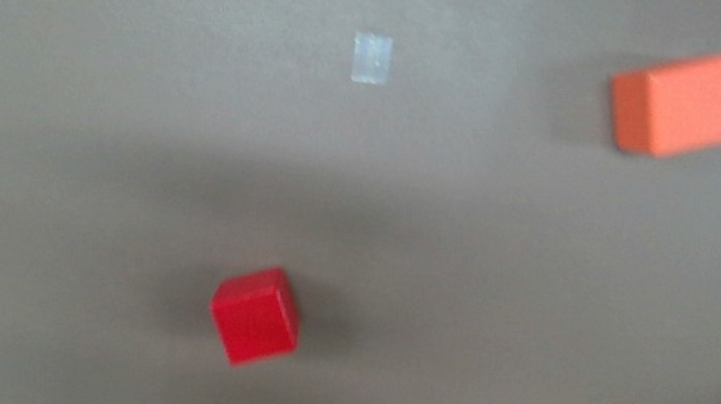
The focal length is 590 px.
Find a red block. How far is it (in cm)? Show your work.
Position in the image: (253, 310)
Edge pixels: (244, 276), (264, 355)
Size in pixels = sqrt((264 - 244)^2 + (355 - 276)^2) = 81 px
True size: about 6.0 cm
Distance = focal length * true size / size in pixels = 590 * 6.0 / 81 = 43.7 cm
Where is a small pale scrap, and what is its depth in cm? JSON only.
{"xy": [371, 47], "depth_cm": 38.8}
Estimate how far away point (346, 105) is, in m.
0.40
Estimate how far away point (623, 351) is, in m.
0.45
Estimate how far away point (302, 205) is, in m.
0.42
